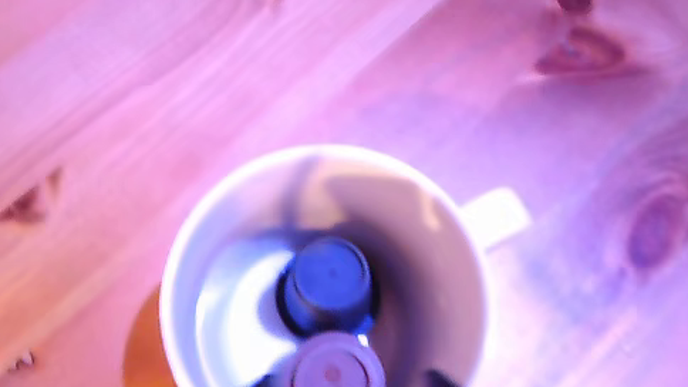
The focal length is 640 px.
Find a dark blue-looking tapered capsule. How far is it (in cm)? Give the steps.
Location: (329, 279)
Opposite edges: (326, 236), (326, 330)
Span in the image = 330 - 236 = 94 px
Real span ≈ 3.1 cm
Distance from the camera = focal length × real span / span in the image = 640 × 3.1 / 94 = 21.1 cm
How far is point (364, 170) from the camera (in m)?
0.171
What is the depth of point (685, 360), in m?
0.245
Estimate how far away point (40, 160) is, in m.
0.243
